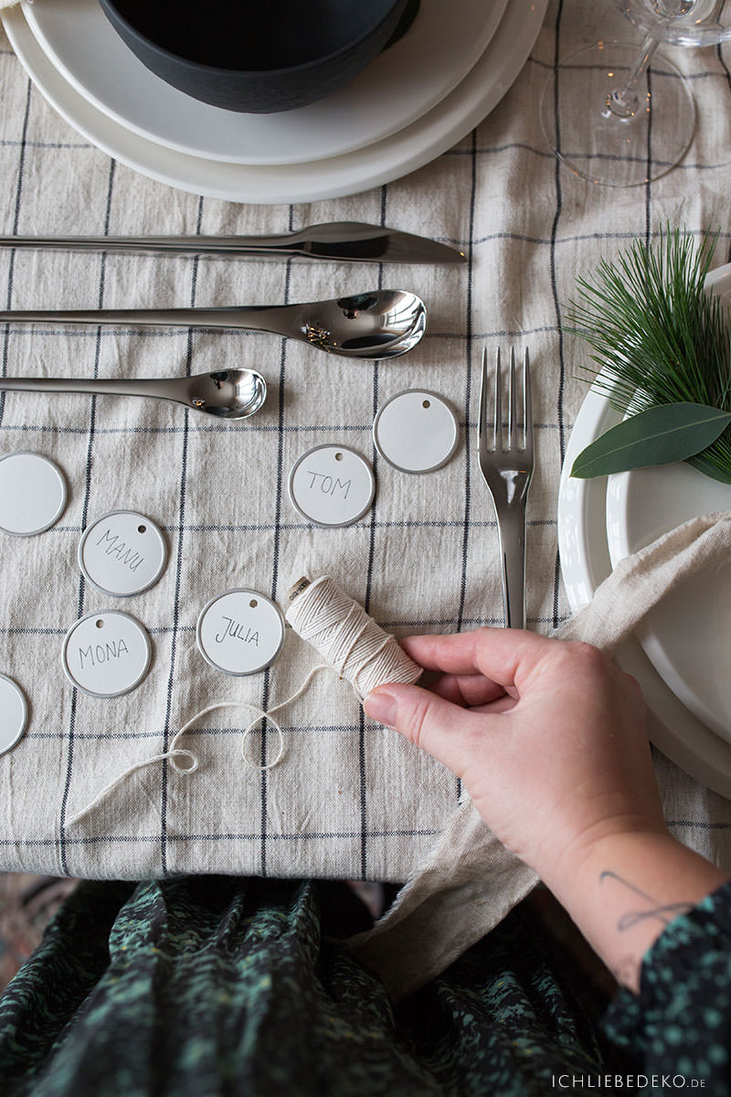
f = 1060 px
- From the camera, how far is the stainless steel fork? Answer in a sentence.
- The range from the camera to the stainless steel fork is 463 mm.
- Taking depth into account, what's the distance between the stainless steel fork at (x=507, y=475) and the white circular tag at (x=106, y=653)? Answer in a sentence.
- The estimated distance from the white circular tag at (x=106, y=653) to the stainless steel fork at (x=507, y=475) is 189 mm.
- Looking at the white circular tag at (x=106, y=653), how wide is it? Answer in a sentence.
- For the white circular tag at (x=106, y=653), the width is 38 mm.
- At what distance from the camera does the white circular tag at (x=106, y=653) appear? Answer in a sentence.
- The range from the camera to the white circular tag at (x=106, y=653) is 454 mm.
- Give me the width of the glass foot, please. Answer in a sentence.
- The real-world width of the glass foot is close to 74 mm.
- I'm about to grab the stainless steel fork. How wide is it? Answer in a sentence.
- The real width of the stainless steel fork is roughly 21 mm.
